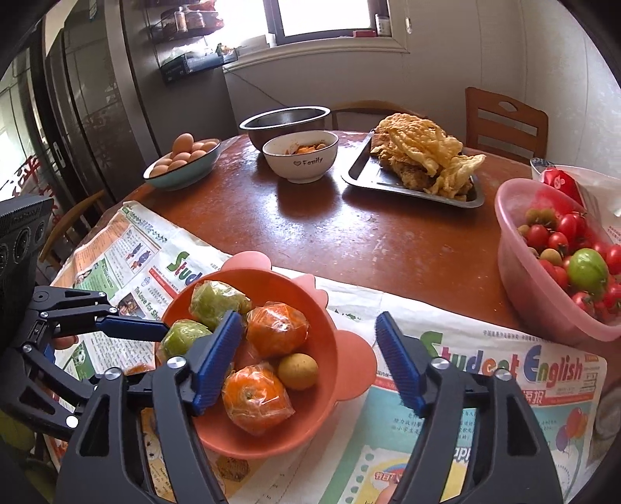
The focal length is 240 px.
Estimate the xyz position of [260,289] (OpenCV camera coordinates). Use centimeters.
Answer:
(-4.0, 2.8, 19.7)

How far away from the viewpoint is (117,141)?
63.7 cm

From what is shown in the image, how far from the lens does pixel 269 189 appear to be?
351mm

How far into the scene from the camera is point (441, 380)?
6.4 centimetres

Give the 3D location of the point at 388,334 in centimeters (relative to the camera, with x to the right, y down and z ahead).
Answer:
(3.7, 3.6, 10.1)

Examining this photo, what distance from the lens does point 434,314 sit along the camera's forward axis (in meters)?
0.166

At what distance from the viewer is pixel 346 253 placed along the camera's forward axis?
9.37 inches

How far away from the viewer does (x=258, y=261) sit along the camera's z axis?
20.6 cm

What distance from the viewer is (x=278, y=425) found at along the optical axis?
0.125 meters

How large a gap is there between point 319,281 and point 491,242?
0.207 metres

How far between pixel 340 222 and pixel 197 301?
0.586 feet

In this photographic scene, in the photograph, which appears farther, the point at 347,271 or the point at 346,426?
the point at 347,271

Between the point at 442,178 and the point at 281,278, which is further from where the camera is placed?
the point at 442,178

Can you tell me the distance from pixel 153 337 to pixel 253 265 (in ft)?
0.347

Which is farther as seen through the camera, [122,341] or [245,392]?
[122,341]

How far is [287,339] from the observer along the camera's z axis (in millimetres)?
143

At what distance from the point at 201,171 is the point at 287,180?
7.35 inches

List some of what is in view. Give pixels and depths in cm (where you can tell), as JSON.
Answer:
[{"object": "flat metal tray", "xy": [388, 182]}, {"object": "white ceramic bowl", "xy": [299, 163], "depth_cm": 30.0}, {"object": "steel mixing bowl", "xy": [285, 120]}]
